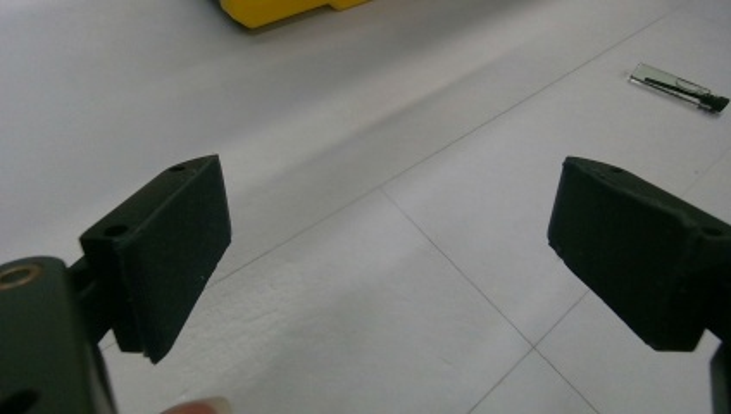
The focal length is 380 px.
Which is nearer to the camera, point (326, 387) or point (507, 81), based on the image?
point (326, 387)

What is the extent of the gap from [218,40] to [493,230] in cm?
21.0

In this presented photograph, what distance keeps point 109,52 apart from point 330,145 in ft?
0.528

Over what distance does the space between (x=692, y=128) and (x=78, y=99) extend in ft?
1.146

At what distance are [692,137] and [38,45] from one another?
39.5 cm

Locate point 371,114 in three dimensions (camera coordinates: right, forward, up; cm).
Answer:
(0.3, 20.9, 5.2)

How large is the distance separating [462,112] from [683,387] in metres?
0.154

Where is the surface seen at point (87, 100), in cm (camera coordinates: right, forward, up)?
(-15.4, 20.5, 5.9)

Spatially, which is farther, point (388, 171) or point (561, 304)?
point (388, 171)

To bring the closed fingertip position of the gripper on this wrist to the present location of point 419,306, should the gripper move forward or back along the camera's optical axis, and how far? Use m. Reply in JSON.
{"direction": "forward", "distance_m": 0.039}

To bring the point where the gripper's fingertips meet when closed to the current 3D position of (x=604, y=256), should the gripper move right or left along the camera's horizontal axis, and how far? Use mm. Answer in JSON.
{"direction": "right", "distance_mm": 45}

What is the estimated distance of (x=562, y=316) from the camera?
0.148 meters

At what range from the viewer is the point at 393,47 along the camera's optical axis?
0.248m

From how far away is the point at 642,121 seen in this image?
216 millimetres

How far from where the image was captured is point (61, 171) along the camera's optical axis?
176 millimetres

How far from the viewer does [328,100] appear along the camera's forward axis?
0.704ft

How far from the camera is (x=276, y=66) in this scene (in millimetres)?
231

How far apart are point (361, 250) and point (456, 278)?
0.134ft

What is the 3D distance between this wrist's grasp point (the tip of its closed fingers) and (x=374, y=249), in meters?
0.057

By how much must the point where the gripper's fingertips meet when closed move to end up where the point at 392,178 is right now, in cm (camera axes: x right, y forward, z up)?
(0.8, 7.5, 0.9)

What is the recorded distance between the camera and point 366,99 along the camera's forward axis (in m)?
0.217

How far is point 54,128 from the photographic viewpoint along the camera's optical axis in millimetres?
192

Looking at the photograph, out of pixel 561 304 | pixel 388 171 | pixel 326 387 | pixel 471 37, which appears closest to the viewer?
pixel 326 387

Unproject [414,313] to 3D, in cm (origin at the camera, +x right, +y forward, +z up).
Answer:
(1.9, 14.6, -4.1)

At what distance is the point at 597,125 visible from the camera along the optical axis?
21.3 cm

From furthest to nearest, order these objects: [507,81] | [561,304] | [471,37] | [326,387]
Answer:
[471,37] > [507,81] > [561,304] > [326,387]

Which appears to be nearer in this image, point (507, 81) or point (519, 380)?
point (519, 380)
